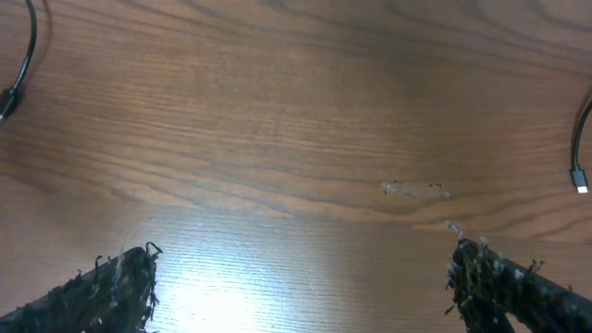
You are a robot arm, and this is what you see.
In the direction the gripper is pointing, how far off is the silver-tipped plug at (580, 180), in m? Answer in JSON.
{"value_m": 0.241}
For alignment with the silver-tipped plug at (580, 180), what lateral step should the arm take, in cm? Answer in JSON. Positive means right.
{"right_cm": 33.6}
